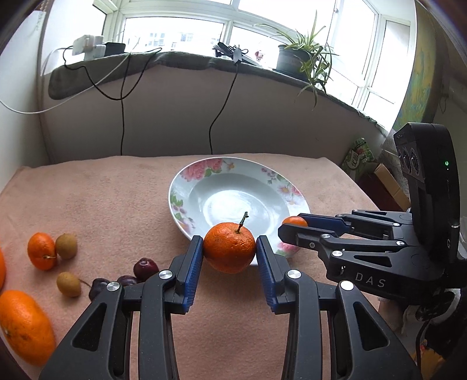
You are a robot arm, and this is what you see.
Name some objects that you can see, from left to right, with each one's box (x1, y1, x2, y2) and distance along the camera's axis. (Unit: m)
1. white floral plate: [168, 157, 310, 257]; 0.240 m
2. green potted plant: [256, 12, 334, 106]; 0.374 m
3. cardboard box: [357, 173, 404, 212]; 0.654 m

